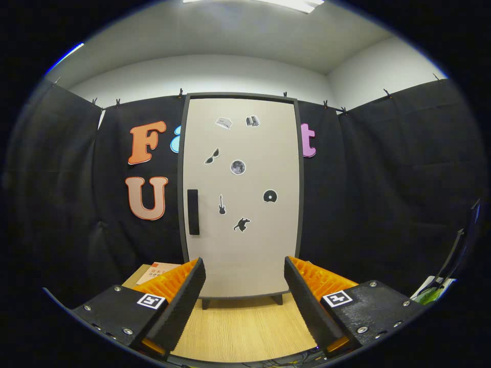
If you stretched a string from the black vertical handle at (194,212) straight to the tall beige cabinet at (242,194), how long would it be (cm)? Just about 14.5 cm.
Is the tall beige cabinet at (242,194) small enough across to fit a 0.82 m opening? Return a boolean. true
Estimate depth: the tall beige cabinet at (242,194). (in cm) The tall beige cabinet at (242,194) sits about 46.0 cm away.
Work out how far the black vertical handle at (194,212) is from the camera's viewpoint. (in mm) 439 mm from the camera.
